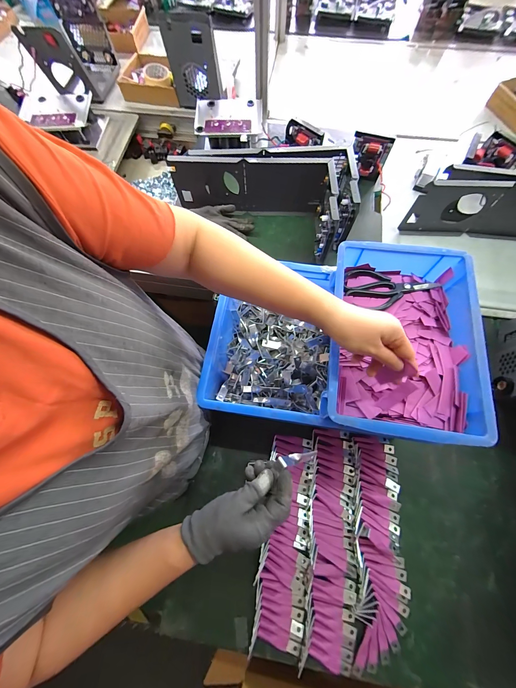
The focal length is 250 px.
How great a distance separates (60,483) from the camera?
7.14 inches

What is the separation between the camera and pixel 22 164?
16.1 centimetres

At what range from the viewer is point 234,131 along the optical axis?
2.382 ft

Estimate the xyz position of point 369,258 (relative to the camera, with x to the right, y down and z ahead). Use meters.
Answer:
(0.190, -0.146, 0.426)

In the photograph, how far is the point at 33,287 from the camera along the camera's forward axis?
6.68 inches

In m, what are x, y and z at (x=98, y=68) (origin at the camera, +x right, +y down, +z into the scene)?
(-0.593, -1.022, 0.925)

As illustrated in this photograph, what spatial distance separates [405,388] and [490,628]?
0.493 m

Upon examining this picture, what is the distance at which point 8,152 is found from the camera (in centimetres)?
15.4

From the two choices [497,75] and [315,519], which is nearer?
[315,519]

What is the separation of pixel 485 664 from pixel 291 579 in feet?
1.127

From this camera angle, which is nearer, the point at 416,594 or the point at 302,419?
the point at 302,419

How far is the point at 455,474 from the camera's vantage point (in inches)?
19.66

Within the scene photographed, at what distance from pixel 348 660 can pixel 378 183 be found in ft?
3.503

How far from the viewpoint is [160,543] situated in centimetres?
30.1

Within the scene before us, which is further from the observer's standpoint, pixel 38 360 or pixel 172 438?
pixel 172 438

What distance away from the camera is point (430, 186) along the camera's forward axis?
0.558m

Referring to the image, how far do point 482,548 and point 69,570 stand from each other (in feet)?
2.134

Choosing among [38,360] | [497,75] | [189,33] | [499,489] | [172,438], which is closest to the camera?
[38,360]

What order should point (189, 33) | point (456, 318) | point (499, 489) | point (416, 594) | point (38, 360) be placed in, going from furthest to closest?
point (189, 33) → point (499, 489) → point (416, 594) → point (456, 318) → point (38, 360)

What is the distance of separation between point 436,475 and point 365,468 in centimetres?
14.2

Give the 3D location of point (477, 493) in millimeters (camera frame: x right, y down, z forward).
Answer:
(424, 288, 480)

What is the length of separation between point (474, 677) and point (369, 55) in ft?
5.876

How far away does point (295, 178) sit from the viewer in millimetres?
730
